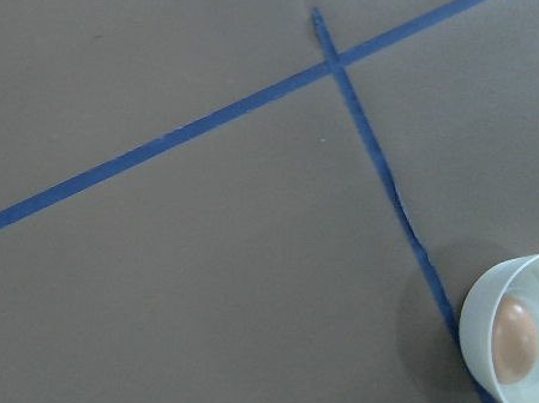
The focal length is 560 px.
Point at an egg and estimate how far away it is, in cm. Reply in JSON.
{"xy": [516, 331], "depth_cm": 40.7}
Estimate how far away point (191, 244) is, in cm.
36.8
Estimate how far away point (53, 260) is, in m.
0.35
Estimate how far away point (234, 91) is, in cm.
38.0
